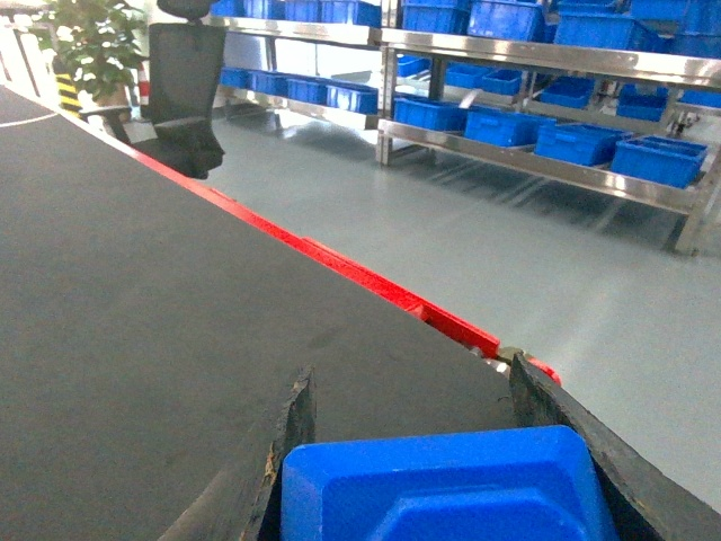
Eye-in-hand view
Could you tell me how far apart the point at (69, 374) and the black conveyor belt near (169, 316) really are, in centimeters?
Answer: About 11.4 centimeters.
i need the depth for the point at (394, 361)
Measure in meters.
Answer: Depth: 0.457 meters.
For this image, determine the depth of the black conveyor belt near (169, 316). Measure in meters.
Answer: The black conveyor belt near (169, 316) sits about 0.511 meters away.
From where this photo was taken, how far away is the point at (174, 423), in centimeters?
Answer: It's 38.3 centimeters away.
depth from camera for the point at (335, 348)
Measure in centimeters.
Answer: Approximately 47.0 centimeters.
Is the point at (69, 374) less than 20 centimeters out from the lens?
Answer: no
